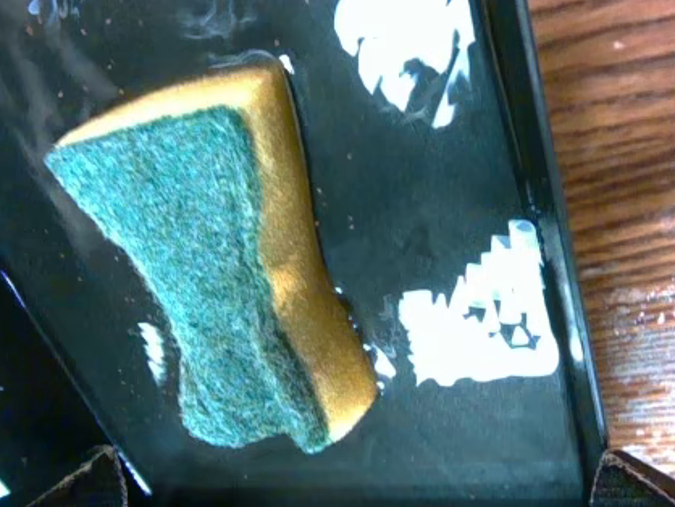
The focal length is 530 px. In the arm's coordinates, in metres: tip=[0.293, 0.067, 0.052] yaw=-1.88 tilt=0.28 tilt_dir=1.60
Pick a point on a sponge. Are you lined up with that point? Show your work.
Sponge: at (183, 168)
Where the gripper would land: (411, 313)
Error right in the image: about -0.046 m
Error up in the image: about 0.044 m
Image right, in the arm's axes = (cos(yaw), sin(yaw)) = (cos(-1.88), sin(-1.88)) = (-0.304, -0.953)
Image up, in the arm's axes = (-sin(yaw), cos(yaw)) = (0.953, -0.304)
Move = error right * image right + error up * image up = -0.046 * (-0.304, -0.953) + 0.044 * (0.953, -0.304) = (0.056, 0.030) m
Target = tip + move = (0.293, 0.067) + (0.056, 0.030) = (0.349, 0.097) m
Length of the move = sqrt(0.056^2 + 0.030^2) = 0.064 m
Lined up (within 0.02 m)? 0.064 >= 0.02, so no
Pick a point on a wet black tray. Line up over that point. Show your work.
Wet black tray: at (469, 456)
Where the gripper would land: (411, 313)
Error right in the image: about 0.020 m
Error up in the image: about -0.049 m
Image right, in the arm's axes = (cos(yaw), sin(yaw)) = (cos(-1.88), sin(-1.88)) = (-0.304, -0.953)
Image up, in the arm's axes = (-sin(yaw), cos(yaw)) = (0.953, -0.304)
Move = error right * image right + error up * image up = 0.020 * (-0.304, -0.953) + (-0.049) * (0.953, -0.304) = (-0.053, -0.004) m
Target = tip + move = (0.293, 0.067) + (-0.053, -0.004) = (0.240, 0.063) m
Length of the move = sqrt((-0.053)^2 + (-0.004)^2) = 0.053 m
Lined up already (within 0.02 m)? 0.053 >= 0.02, so no
